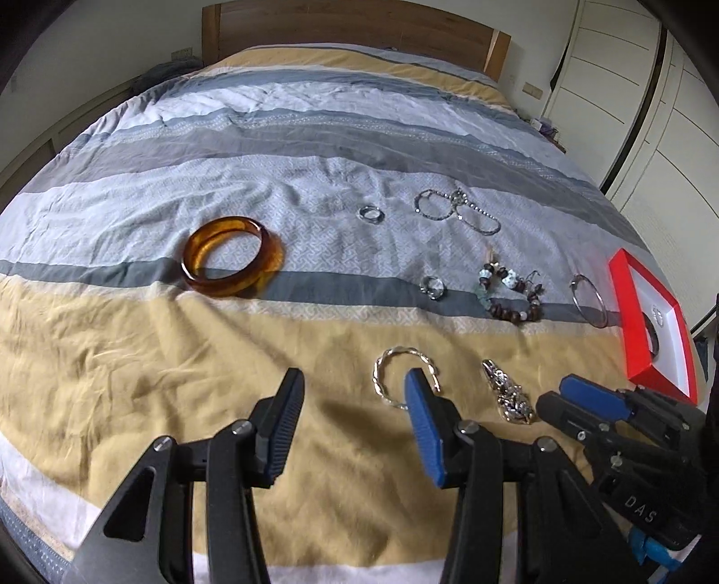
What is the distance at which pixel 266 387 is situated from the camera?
0.460ft

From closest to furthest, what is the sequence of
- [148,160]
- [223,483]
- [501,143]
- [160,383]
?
[223,483] → [160,383] → [148,160] → [501,143]

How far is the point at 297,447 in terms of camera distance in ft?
0.409

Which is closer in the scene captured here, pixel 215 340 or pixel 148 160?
pixel 215 340

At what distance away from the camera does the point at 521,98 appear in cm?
126.3

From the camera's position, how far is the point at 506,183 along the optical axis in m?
0.343

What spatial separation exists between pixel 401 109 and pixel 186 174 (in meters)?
0.503

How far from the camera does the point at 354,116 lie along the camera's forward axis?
0.431m

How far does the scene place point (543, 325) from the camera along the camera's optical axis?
20.2cm

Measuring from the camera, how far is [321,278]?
19.2 cm

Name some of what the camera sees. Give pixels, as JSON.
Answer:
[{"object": "twisted gold bangle", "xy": [404, 375]}, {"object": "amber bangle", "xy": [231, 254]}, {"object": "red box", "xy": [651, 314]}]

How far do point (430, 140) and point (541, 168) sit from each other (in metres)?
0.291

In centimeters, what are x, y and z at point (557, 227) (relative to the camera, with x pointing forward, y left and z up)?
(29.7, -27.8, 10.4)

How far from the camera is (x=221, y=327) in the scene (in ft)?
0.513

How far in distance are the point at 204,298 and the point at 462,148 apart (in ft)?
1.495

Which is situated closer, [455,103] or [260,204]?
[260,204]

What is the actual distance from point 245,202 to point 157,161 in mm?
220

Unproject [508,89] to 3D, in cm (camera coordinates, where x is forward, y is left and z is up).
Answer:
(122.6, -103.6, 144.3)
